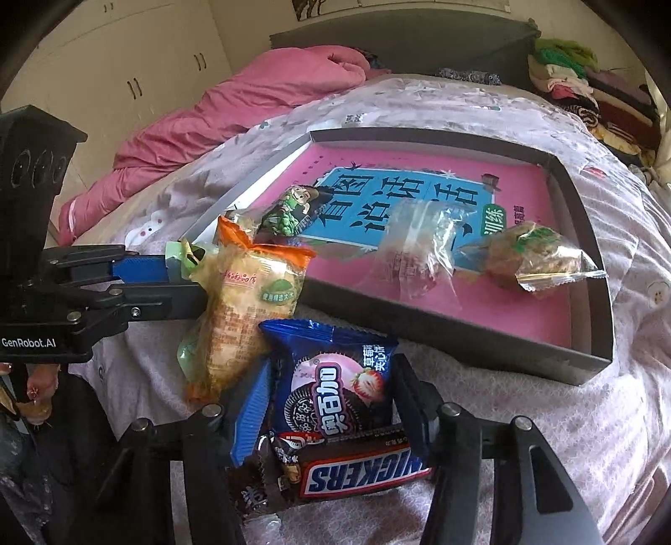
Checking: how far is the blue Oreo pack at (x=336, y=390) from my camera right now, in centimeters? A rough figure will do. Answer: I'd estimate 10 cm.
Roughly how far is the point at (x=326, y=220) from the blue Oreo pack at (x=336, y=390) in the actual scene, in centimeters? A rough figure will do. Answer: 14 cm
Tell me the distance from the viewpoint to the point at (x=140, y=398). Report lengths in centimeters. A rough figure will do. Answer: I'd estimate 14 cm.
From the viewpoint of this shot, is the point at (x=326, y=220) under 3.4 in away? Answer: no
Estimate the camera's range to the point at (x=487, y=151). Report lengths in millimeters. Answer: Close to 204 mm.
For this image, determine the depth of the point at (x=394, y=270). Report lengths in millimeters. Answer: I'd estimate 123 mm.
